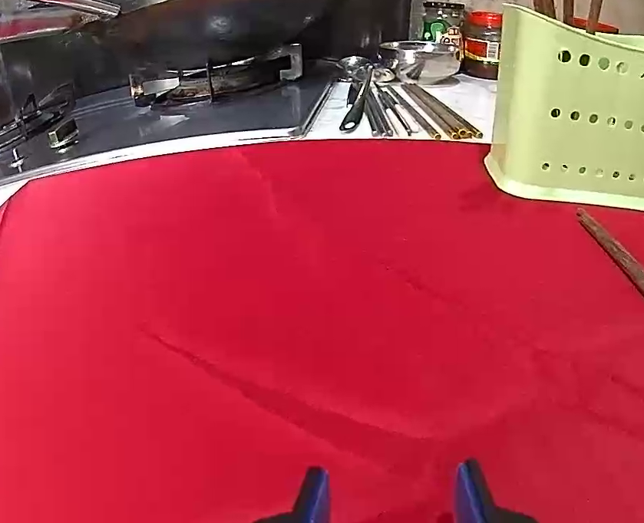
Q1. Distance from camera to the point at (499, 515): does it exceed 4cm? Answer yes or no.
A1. Yes.

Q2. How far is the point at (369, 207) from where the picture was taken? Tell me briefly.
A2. About 30.7cm.

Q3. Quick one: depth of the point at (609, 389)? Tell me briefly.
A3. 16.7cm, roughly.

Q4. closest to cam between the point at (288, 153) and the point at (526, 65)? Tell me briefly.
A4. Going with the point at (526, 65).

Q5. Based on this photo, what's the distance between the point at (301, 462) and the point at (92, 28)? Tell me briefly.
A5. About 52.4cm, straight-line.

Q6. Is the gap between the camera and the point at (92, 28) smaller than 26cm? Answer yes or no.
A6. No.

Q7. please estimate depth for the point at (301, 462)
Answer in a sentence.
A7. It's roughly 15.5cm from the lens.

